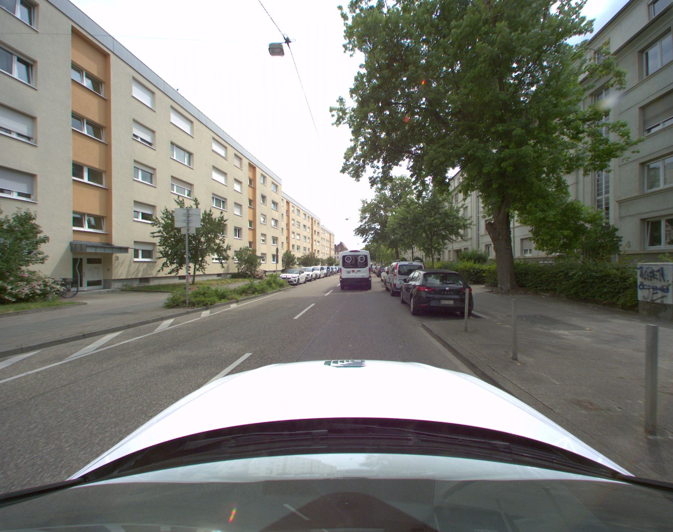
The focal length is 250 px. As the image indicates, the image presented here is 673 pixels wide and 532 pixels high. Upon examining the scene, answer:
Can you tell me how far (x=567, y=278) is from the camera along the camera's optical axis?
9.29 m

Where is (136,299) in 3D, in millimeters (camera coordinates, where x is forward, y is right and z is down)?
(12101, -9829, 1662)

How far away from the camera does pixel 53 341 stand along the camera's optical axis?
218 inches

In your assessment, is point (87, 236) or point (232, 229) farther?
point (232, 229)

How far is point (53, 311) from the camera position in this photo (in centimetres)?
889

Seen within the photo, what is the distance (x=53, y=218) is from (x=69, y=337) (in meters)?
11.8

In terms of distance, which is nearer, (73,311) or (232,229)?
(73,311)

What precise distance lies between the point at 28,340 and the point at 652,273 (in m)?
14.6

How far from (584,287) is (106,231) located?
24.2 m

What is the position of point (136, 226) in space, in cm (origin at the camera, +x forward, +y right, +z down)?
(1734, -1411, -258)

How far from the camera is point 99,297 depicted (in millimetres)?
12738

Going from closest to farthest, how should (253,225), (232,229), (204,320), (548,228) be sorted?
(204,320)
(548,228)
(232,229)
(253,225)

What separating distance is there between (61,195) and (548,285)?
23.9 m

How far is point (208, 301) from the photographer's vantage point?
10.2 metres

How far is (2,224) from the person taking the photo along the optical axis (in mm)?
11191

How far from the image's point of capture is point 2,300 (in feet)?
32.2

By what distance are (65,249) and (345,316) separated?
16193mm

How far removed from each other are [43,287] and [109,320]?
6.15m

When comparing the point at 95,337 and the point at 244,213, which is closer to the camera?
the point at 95,337

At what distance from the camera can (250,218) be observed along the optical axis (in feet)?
108

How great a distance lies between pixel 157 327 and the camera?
6828 mm

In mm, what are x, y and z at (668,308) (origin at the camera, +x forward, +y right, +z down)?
(6042, 7850, 1046)

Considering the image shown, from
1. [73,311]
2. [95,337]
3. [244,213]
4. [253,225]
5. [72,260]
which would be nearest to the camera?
[95,337]
